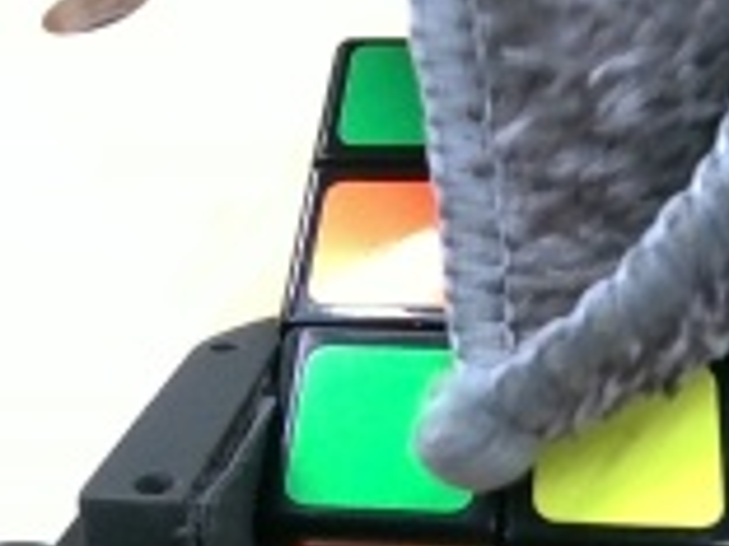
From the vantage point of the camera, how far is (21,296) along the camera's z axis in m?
0.316

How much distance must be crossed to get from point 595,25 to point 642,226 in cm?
1.8

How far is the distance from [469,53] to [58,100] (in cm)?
34.8

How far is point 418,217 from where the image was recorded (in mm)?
104

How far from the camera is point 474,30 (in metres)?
0.085

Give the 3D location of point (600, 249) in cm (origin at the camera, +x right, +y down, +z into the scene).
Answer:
(2.2, -0.2, 9.2)

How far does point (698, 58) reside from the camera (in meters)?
0.087

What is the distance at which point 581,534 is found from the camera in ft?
0.230

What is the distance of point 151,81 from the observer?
0.402m

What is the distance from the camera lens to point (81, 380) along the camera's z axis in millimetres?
281

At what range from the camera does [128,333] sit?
0.291m

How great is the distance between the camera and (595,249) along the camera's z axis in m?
0.092

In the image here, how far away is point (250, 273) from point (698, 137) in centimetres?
21.8

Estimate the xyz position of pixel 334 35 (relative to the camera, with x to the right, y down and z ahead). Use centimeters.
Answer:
(-0.9, -8.9, 39.7)

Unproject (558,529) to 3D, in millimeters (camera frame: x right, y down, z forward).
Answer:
(14, 19, 71)

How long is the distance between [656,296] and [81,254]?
268 mm
